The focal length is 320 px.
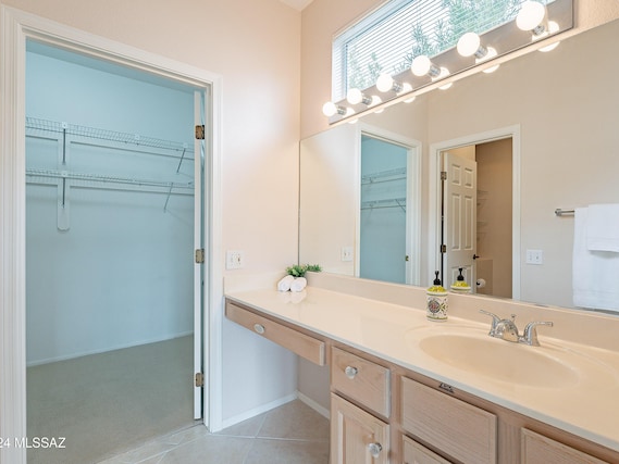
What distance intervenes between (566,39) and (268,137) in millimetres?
1591

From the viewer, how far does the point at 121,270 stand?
10.7ft

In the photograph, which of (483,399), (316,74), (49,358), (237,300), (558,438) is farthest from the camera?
(49,358)

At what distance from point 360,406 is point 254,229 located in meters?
1.28

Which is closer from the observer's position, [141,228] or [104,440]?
[104,440]

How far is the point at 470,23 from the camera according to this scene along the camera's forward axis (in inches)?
56.4

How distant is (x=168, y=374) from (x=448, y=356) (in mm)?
2425

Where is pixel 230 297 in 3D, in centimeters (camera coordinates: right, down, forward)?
(-47, 39, 190)

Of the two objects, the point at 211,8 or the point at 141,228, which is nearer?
the point at 211,8

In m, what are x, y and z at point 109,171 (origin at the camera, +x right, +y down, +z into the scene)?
(-1.96, -0.60, 3.18)

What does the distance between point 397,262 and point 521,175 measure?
0.71 metres

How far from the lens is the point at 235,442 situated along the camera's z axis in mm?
1818

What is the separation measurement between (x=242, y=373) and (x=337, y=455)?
1006mm

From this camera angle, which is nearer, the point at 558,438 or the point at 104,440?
the point at 558,438

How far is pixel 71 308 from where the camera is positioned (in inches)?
118

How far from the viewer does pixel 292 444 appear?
180 cm

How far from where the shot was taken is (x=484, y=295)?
4.34ft

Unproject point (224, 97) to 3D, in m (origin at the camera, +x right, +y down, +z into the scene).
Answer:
(-0.51, -0.82, 1.95)

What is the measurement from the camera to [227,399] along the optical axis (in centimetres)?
198

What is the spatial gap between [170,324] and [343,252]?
2511 mm

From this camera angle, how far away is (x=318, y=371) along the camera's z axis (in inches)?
84.2

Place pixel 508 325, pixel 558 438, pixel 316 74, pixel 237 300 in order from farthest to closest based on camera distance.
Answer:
pixel 316 74
pixel 237 300
pixel 508 325
pixel 558 438

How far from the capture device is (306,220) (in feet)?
7.39
